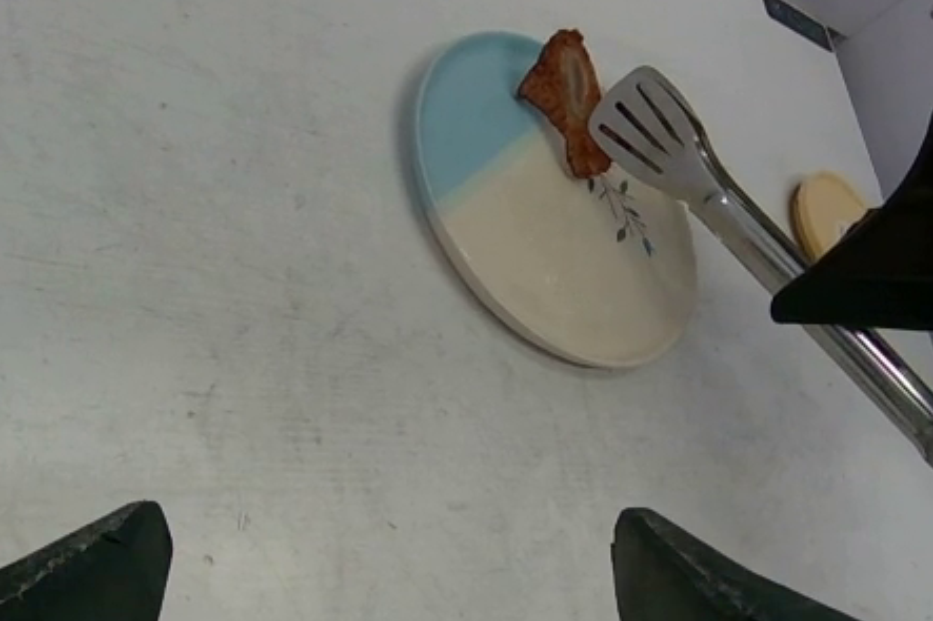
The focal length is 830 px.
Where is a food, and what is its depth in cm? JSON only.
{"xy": [561, 85], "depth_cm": 47.3}
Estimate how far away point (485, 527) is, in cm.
37.7
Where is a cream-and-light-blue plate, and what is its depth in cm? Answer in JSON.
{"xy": [584, 264], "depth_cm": 46.3}
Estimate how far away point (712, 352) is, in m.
0.520
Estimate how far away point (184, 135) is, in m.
0.351
